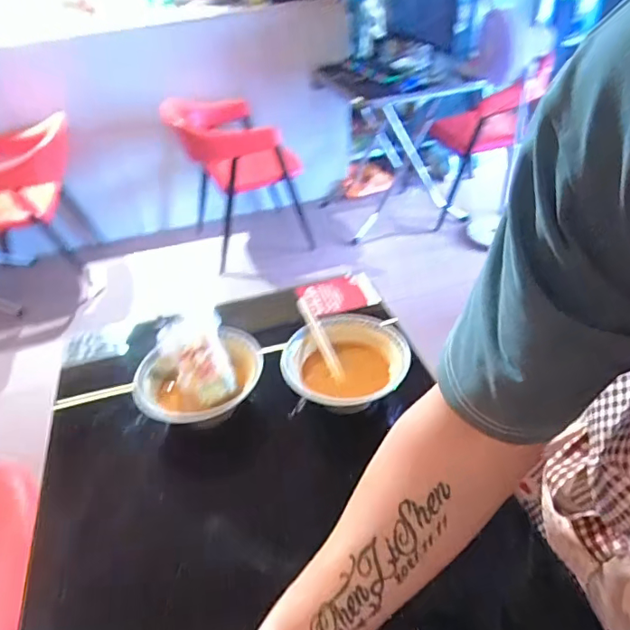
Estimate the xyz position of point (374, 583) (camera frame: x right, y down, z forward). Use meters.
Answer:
(0.043, 0.193, 0.364)

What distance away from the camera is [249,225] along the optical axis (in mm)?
2799

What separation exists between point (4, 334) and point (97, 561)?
179.9cm

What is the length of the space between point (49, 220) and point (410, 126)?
5.944 ft

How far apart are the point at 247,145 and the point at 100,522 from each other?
1.79m

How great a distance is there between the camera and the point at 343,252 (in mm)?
2423

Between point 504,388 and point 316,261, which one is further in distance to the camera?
point 316,261

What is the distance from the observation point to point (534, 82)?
2381mm

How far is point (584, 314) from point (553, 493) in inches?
10.64

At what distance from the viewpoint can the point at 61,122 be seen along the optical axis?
8.191 feet

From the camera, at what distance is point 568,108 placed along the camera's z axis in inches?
9.55

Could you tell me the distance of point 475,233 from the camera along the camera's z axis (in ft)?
8.73

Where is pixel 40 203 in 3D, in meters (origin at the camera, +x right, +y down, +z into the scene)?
(-1.153, -0.466, 2.126)

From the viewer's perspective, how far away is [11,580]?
1105 millimetres

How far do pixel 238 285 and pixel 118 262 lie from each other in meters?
0.58

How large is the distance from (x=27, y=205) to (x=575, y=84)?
2.31 m

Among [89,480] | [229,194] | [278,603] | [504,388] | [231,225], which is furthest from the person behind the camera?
[231,225]

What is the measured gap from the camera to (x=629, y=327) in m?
0.27

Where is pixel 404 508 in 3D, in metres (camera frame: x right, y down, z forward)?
(0.064, 0.138, 0.362)

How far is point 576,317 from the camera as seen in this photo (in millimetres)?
273

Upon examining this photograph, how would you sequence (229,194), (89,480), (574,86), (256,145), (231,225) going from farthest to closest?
(231,225) > (229,194) > (256,145) > (89,480) > (574,86)

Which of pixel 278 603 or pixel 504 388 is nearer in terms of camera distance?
pixel 504 388

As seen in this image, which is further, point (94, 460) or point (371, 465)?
point (94, 460)
